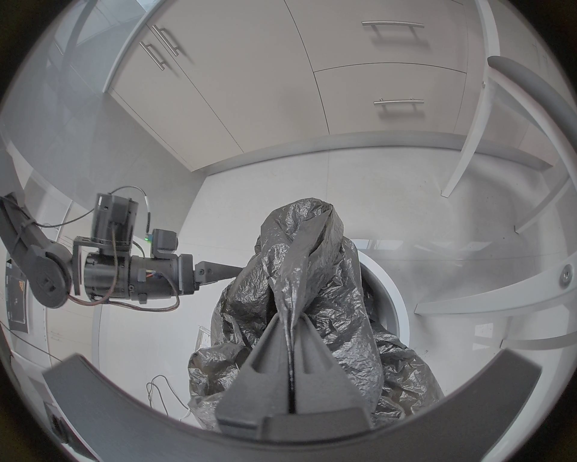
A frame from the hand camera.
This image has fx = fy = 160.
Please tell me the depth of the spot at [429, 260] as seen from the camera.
Approximately 0.318 meters
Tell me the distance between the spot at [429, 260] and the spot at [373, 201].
Approximately 0.241 meters
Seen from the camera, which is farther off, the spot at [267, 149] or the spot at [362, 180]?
The spot at [267, 149]
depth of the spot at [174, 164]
Approximately 0.694 meters
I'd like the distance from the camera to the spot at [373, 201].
Approximately 0.450 meters
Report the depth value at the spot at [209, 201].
Approximately 0.774 meters
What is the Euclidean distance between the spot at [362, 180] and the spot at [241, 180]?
Approximately 0.560 meters
